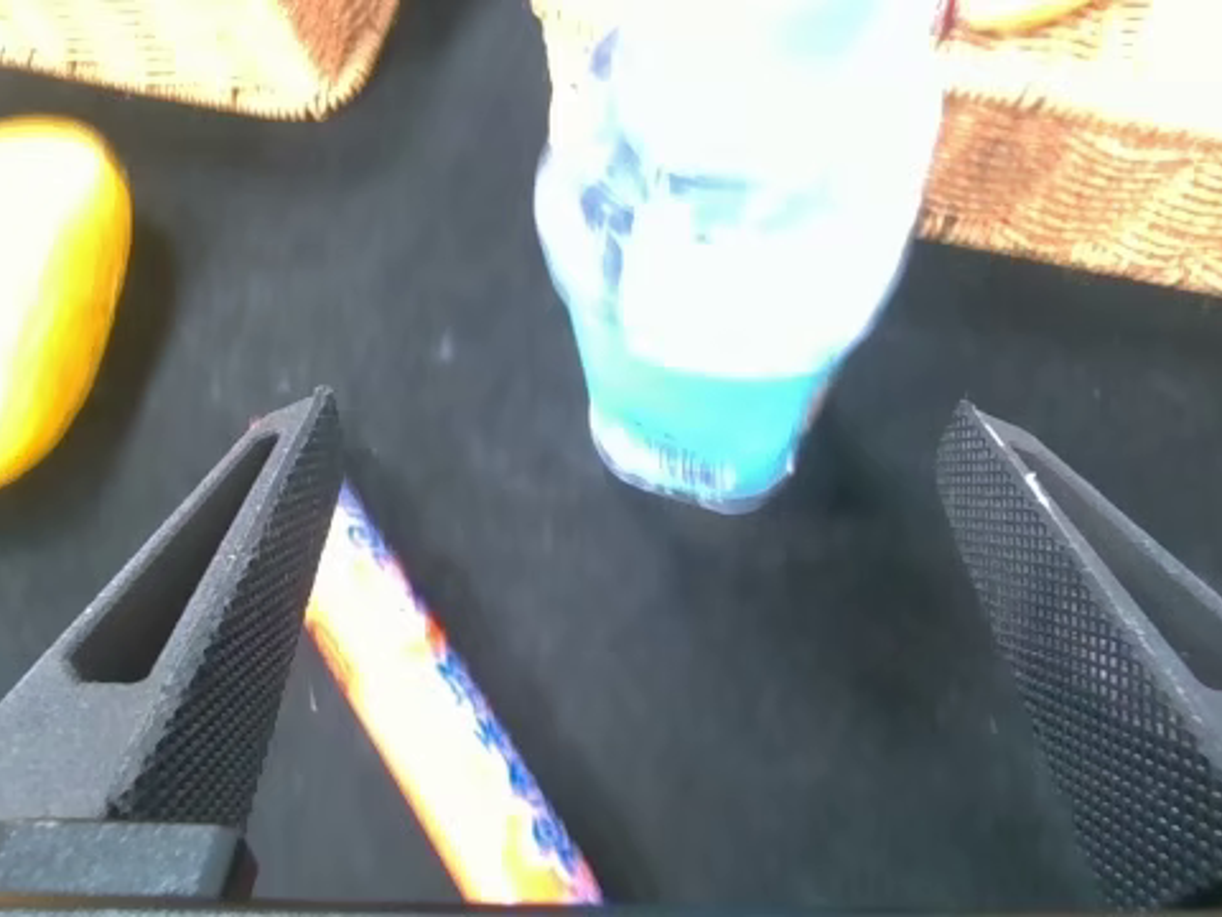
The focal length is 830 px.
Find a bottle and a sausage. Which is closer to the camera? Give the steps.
Bottle: at (737, 230), depth ≈ 11.4 cm
Sausage: at (436, 739), depth ≈ 20.3 cm
Compare the depths: 11.4 < 20.3
Closer to the camera: bottle
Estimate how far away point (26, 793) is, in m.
0.07
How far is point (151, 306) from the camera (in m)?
0.27
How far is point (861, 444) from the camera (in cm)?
23.4
